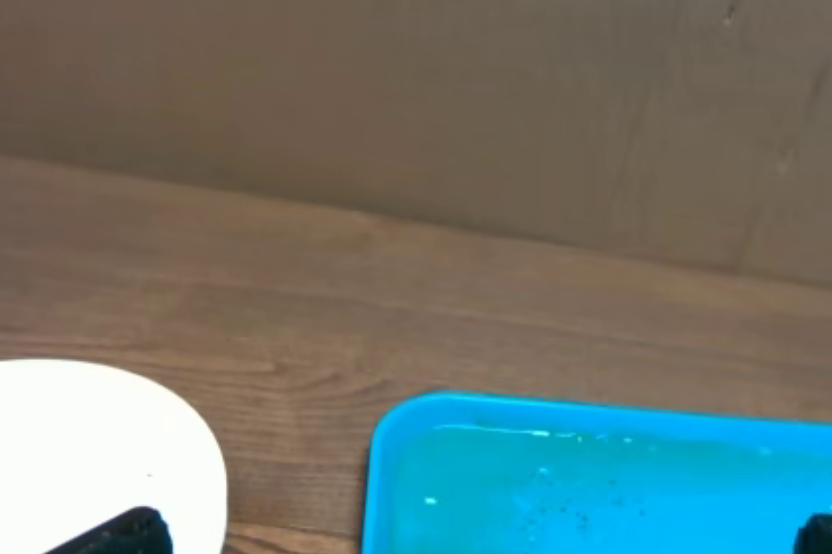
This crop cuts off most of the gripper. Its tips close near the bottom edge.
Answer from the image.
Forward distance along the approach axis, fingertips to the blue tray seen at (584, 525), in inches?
6.7 in ahead.
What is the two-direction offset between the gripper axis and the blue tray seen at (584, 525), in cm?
Go 5.1 cm to the right and 16.2 cm down.
